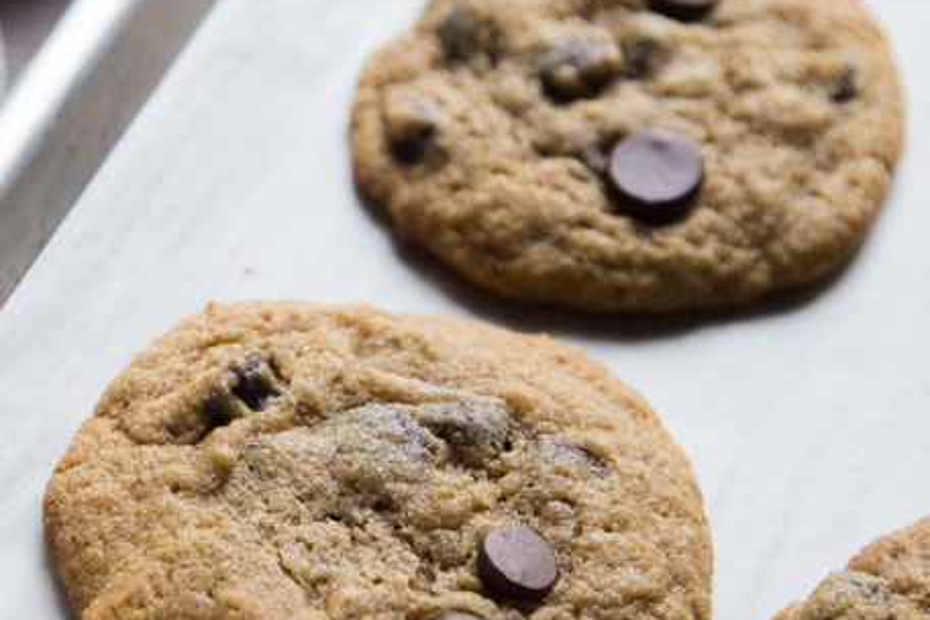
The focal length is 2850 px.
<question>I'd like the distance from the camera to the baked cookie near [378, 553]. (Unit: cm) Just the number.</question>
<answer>31.2</answer>
